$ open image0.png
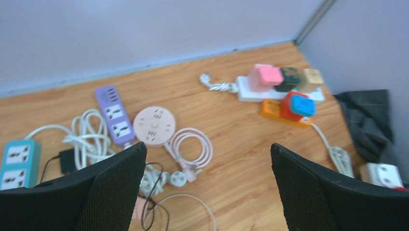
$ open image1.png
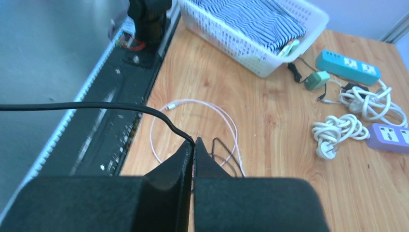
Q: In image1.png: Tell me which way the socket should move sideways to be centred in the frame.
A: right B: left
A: B: left
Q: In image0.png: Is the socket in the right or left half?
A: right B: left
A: B: left
